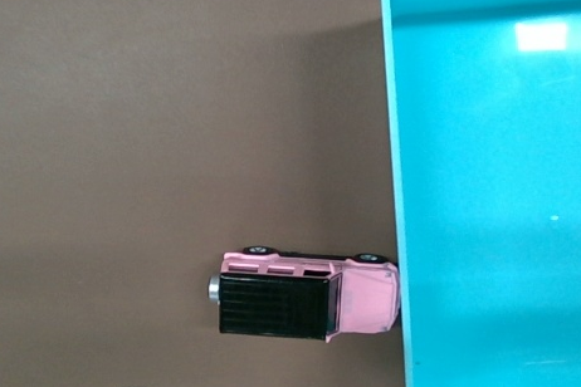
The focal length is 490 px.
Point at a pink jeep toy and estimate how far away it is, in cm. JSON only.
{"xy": [269, 292], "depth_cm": 29.8}
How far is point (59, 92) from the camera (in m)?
0.305
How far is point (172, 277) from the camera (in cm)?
32.1
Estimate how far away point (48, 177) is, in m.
0.313
